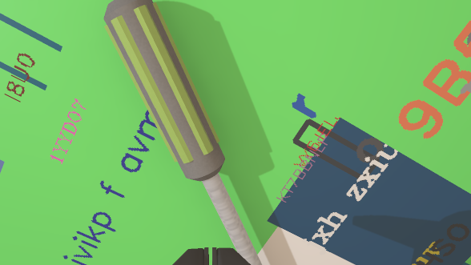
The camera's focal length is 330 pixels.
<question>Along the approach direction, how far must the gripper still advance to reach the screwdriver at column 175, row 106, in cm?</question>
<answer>2.5 centimetres</answer>
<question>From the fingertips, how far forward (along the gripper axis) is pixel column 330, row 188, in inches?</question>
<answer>1.7 inches</answer>
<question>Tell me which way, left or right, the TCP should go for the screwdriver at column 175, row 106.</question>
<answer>Left</answer>
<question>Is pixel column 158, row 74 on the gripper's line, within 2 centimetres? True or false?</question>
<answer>False</answer>
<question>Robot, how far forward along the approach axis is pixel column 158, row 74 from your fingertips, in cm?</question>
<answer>2.5 centimetres</answer>
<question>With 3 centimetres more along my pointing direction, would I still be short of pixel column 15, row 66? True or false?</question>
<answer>True</answer>
